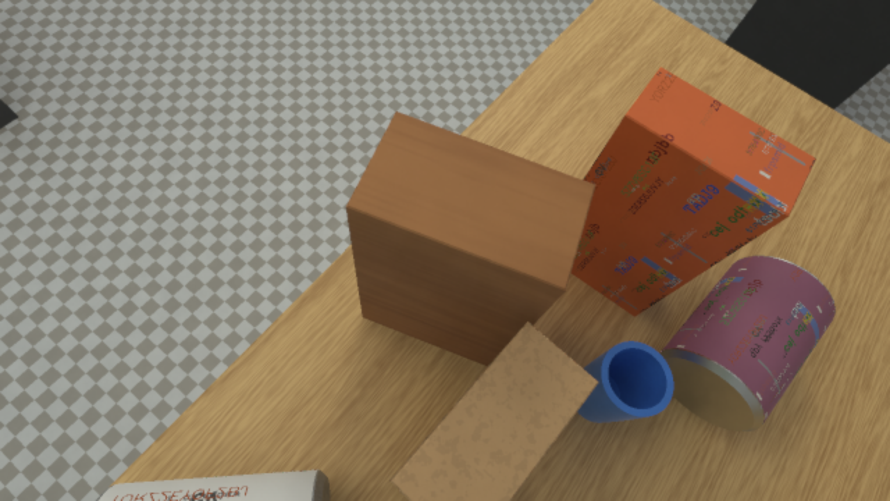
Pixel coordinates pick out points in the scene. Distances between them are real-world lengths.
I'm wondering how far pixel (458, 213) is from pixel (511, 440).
104 mm
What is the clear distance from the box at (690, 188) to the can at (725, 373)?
24 mm
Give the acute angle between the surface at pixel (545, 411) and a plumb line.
90 deg
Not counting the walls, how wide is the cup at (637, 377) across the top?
37 mm
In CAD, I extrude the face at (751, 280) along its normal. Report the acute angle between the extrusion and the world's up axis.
48 deg
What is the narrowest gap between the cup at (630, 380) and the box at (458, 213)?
55 mm
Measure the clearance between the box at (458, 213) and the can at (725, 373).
105 mm
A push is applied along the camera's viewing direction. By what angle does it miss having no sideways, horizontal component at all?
25 deg
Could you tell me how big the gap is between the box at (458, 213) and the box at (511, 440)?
6 mm
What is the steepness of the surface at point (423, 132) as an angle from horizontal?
0 deg
